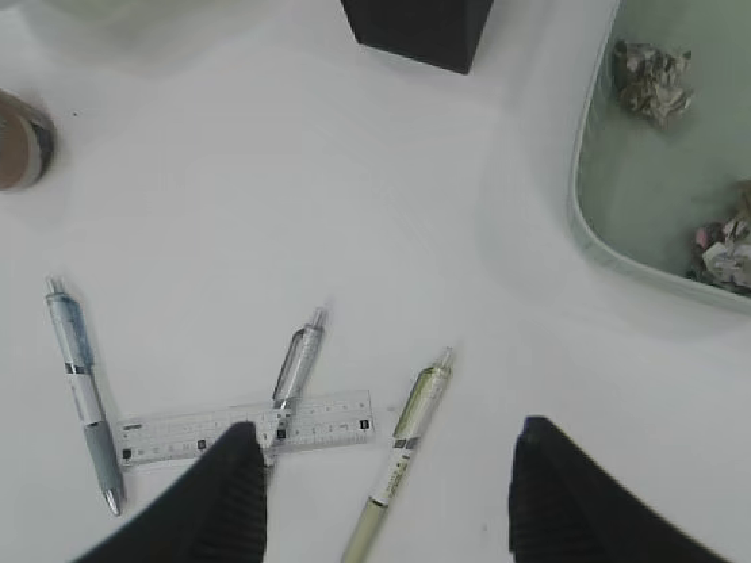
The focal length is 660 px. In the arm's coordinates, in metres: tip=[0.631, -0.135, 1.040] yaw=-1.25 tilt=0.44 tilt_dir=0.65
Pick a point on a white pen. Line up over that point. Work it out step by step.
White pen: pixel (429, 389)
Going straight down, the gripper lands at: (443, 337)
Error right in the image: about -0.007 m
Error up in the image: about -0.027 m
Image right, in the arm's axes = (cos(yaw), sin(yaw)) = (cos(-1.25), sin(-1.25)) = (0.315, -0.949)
Image up, in the arm's axes = (-sin(yaw), cos(yaw)) = (0.949, 0.315)
Move = error right * image right + error up * image up = -0.007 * (0.315, -0.949) + (-0.027) * (0.949, 0.315) = (-0.028, -0.002) m
Target = tip + move = (0.631, -0.135) + (-0.028, -0.002) = (0.603, -0.137) m
Distance to move = sqrt((-0.028)^2 + (-0.002)^2) = 0.028 m
Already lined up (within 0.02 m)? 0.028 >= 0.02, so no
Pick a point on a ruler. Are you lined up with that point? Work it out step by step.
Ruler: pixel (332, 420)
Going straight down, the gripper lands at: (443, 337)
Error right in the image: about -0.064 m
Error up in the image: about -0.047 m
Image right, in the arm's axes = (cos(yaw), sin(yaw)) = (cos(-1.25), sin(-1.25)) = (0.315, -0.949)
Image up, in the arm's axes = (-sin(yaw), cos(yaw)) = (0.949, 0.315)
Move = error right * image right + error up * image up = -0.064 * (0.315, -0.949) + (-0.047) * (0.949, 0.315) = (-0.065, 0.046) m
Target = tip + move = (0.631, -0.135) + (-0.065, 0.046) = (0.566, -0.089) m
Distance to move = sqrt((-0.065)^2 + 0.046^2) = 0.080 m
Lined up (within 0.02 m)? 0.080 >= 0.02, so no
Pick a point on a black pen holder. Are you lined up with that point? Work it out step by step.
Black pen holder: pixel (437, 33)
Going straight down, the gripper lands at: (443, 337)
Error right in the image: about -0.001 m
Error up in the image: about 0.164 m
Image right, in the arm's axes = (cos(yaw), sin(yaw)) = (cos(-1.25), sin(-1.25)) = (0.315, -0.949)
Image up, in the arm's axes = (-sin(yaw), cos(yaw)) = (0.949, 0.315)
Move = error right * image right + error up * image up = -0.001 * (0.315, -0.949) + 0.164 * (0.949, 0.315) = (0.155, 0.053) m
Target = tip + move = (0.631, -0.135) + (0.155, 0.053) = (0.786, -0.082) m
Distance to move = sqrt(0.155^2 + 0.053^2) = 0.164 m
Lined up (within 0.02 m)? 0.164 >= 0.02, so no
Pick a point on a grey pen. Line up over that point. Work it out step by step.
Grey pen: pixel (68, 321)
Going straight down, the gripper lands at: (443, 337)
Error right in the image: about -0.226 m
Error up in the image: about 0.010 m
Image right, in the arm's axes = (cos(yaw), sin(yaw)) = (cos(-1.25), sin(-1.25)) = (0.315, -0.949)
Image up, in the arm's axes = (-sin(yaw), cos(yaw)) = (0.949, 0.315)
Move = error right * image right + error up * image up = -0.226 * (0.315, -0.949) + 0.010 * (0.949, 0.315) = (-0.062, 0.218) m
Target = tip + move = (0.631, -0.135) + (-0.062, 0.218) = (0.569, 0.083) m
Distance to move = sqrt((-0.062)^2 + 0.218^2) = 0.227 m
Already lined up (within 0.02 m)? 0.227 >= 0.02, so no
